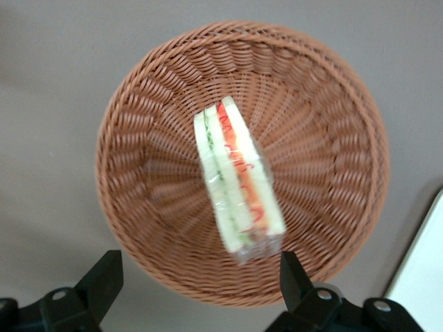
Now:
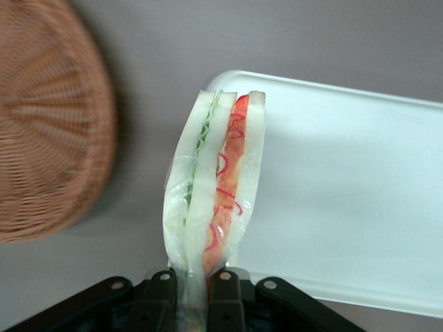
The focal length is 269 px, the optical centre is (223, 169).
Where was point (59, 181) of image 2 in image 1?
hidden
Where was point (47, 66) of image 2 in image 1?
[301, 147]
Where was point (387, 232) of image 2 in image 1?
out of view
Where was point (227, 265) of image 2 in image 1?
on the gripper
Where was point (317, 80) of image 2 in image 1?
out of view
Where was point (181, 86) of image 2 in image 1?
[409, 180]
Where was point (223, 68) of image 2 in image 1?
out of view
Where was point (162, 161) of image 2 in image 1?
[368, 243]
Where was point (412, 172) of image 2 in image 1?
out of view
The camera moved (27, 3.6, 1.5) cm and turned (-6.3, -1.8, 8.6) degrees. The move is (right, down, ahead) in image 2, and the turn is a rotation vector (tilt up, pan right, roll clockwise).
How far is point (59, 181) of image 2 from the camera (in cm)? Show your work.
In image 1: hidden, so can't triangulate
Estimated depth ≈ 31.6 cm
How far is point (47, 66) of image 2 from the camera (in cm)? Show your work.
In image 1: (301, 147)
Lens distortion: small
With the camera's turn undone = (301, 147) rotated by (6.3, 1.8, -8.6) degrees = (305, 104)
Parallax in x = 305 - 47 = 258 px
Pixels from centre = 305 - 223 = 82 px
Depth = (focal length × move right - pixels from centre × move ahead) / parallax = (269 × 27 - 82 × 1.5) / 258 = (7263 - 123) / 258 = 7140 / 258 = 27.7 cm
